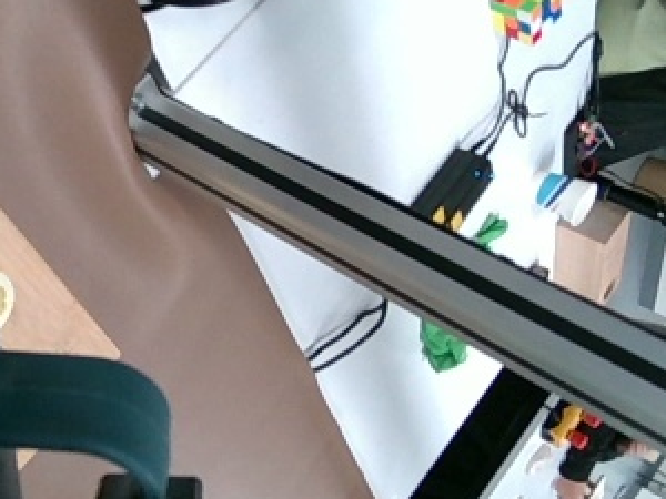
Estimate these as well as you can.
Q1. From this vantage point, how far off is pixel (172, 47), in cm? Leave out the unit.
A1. 62.8

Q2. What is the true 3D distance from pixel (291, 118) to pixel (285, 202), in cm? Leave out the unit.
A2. 27.8

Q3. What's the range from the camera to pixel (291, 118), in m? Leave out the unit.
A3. 0.802

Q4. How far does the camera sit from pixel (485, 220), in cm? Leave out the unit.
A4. 130.8

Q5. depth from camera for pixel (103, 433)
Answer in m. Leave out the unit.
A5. 0.129

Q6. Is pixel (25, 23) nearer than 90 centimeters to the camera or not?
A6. Yes

